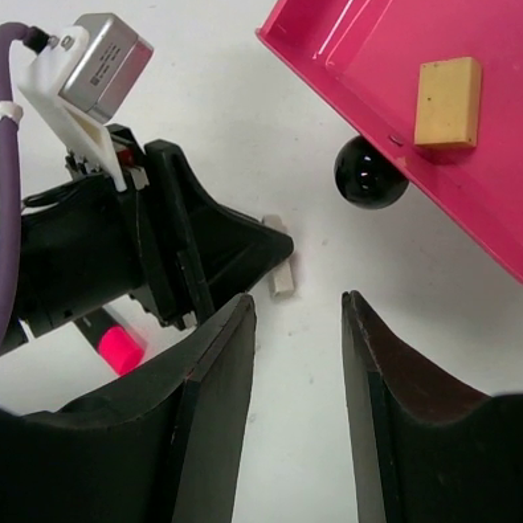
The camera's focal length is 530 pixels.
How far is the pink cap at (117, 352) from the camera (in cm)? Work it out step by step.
Real size ≈ 2.5 cm
Edge pixels: (108, 362), (132, 337)
Size in pixels = √((132 − 108)² + (362 − 337)²) = 35 px
Distance = focal length × real size ÷ size in pixels = 530 × 2.5 ÷ 35 = 37.9 cm
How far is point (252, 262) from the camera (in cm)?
31.0
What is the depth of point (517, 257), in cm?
17.6
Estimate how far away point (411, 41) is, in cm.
22.1
